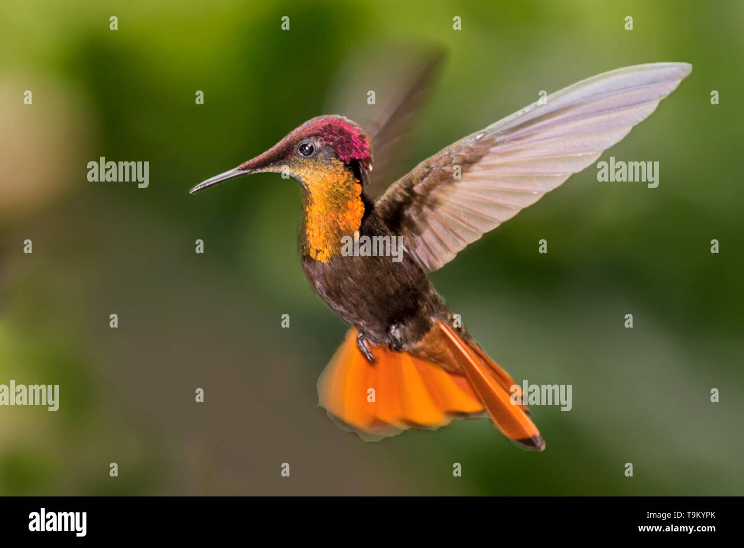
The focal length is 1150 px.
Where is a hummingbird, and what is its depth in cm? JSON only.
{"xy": [431, 230], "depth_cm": 21.3}
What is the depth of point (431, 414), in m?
0.222
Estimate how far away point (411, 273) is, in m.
0.215
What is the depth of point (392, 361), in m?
0.226
